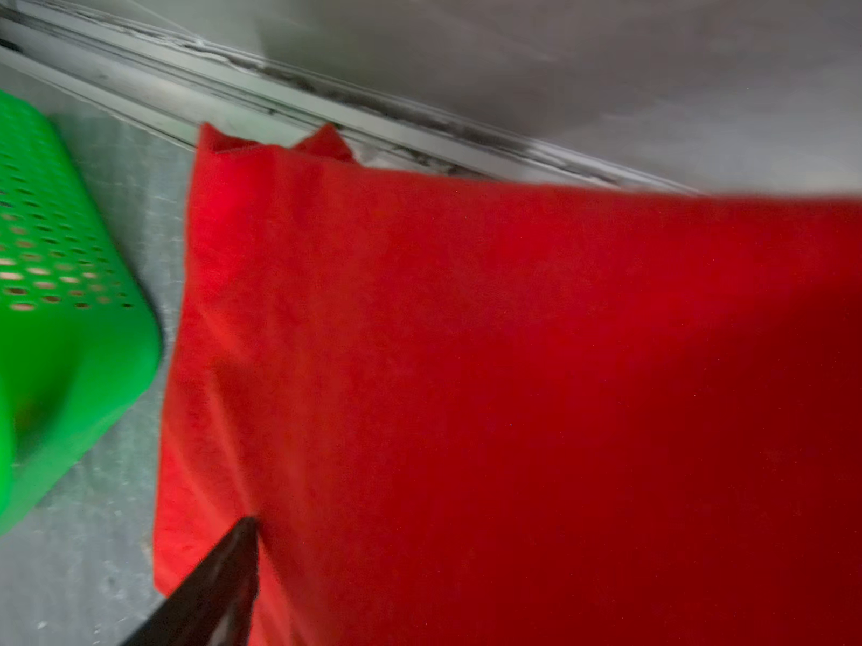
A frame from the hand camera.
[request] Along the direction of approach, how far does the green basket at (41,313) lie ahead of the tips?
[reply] 8.5 cm in the pointing direction.
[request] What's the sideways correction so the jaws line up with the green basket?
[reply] Estimate: 15.1 cm to the left.
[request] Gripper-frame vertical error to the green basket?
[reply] A correction of 1.9 cm up.
